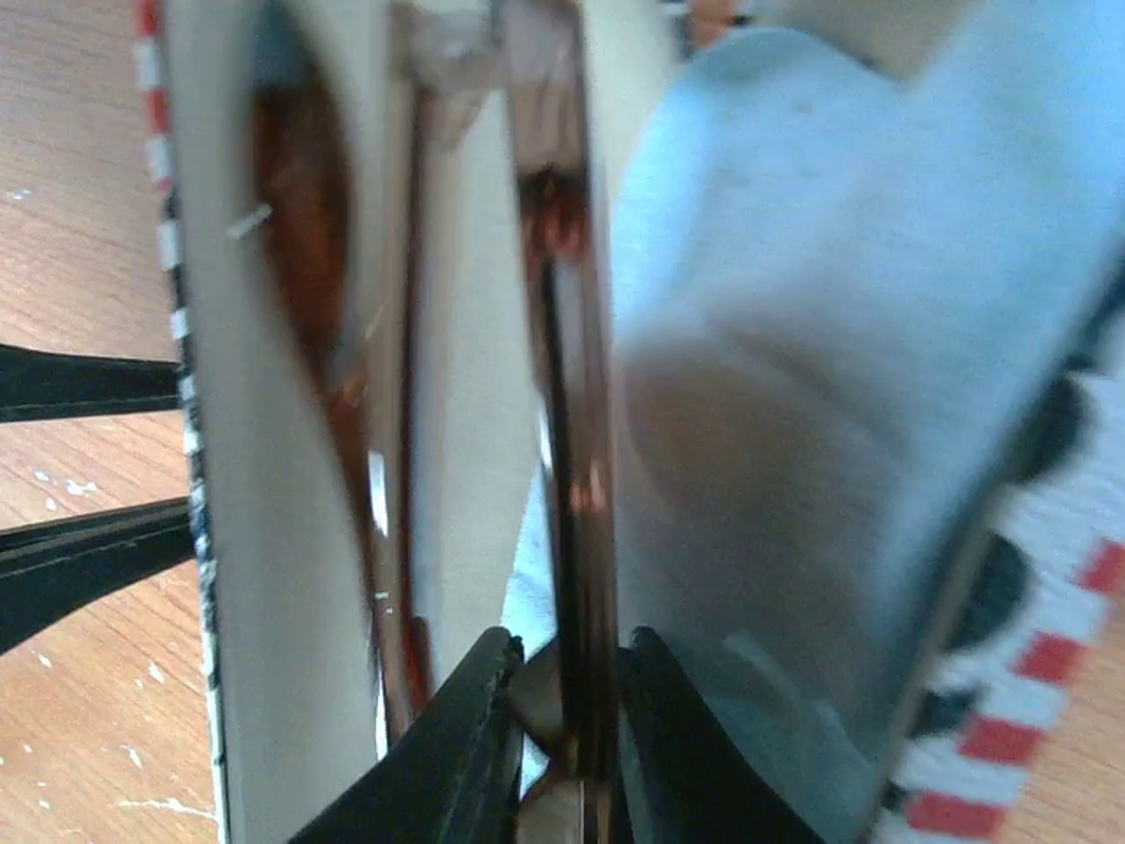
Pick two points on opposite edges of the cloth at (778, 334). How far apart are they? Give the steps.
Real span ≈ 5.2 cm
Edges: (612, 260), (1008, 437)
Apparent span = √((1008 − 612)² + (437 − 260)²) = 434 px
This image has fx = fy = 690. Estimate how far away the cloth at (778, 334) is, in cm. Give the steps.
Depth = focal length × real span / apparent span = 690 × 5.2 / 434 = 8.3 cm
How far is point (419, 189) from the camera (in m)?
0.103
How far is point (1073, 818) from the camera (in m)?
0.095
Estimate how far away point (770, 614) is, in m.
0.093
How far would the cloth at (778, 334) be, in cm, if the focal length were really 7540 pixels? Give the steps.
Depth = focal length × real span / apparent span = 7540 × 5.2 / 434 = 90.3 cm
